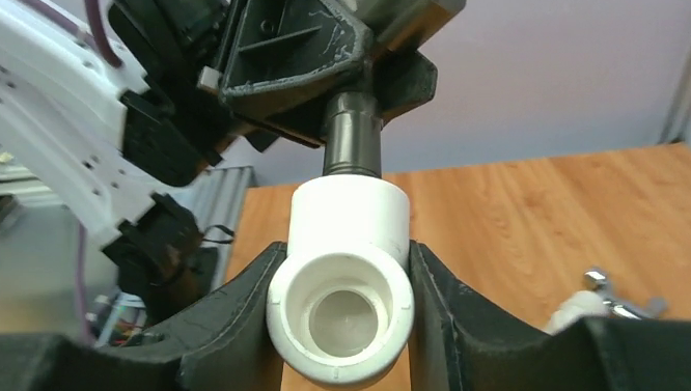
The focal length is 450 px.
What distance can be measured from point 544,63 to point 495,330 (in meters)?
0.706

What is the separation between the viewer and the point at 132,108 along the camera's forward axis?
0.999 ft

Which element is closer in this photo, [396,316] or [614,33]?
[396,316]

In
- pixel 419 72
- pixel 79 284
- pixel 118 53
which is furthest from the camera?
pixel 79 284

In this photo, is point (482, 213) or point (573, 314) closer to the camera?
point (573, 314)

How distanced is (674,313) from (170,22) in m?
0.541

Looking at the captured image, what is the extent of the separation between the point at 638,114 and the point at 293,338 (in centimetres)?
82.0

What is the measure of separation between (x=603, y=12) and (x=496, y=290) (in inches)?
17.51

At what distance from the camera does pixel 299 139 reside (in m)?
0.226

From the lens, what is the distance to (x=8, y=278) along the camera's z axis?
613mm

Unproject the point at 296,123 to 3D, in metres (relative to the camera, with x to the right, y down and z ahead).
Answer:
(-0.023, -0.034, 0.210)

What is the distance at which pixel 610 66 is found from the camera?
0.688 metres

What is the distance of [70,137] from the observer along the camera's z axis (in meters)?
0.409

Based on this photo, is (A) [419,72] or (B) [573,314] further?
(B) [573,314]

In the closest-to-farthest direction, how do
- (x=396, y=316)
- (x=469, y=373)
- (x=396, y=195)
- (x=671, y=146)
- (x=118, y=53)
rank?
(x=469, y=373) < (x=396, y=316) < (x=396, y=195) < (x=118, y=53) < (x=671, y=146)

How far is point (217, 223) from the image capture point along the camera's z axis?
2.193 ft

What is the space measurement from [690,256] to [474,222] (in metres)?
0.252

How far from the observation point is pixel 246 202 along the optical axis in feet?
2.319

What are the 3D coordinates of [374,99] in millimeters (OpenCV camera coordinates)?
(10, -33, 155)

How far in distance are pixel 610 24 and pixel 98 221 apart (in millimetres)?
721

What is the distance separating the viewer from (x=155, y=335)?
74 mm

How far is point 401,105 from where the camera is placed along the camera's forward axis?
0.158 m

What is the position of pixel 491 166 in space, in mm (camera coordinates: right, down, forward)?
(233, -46, 711)
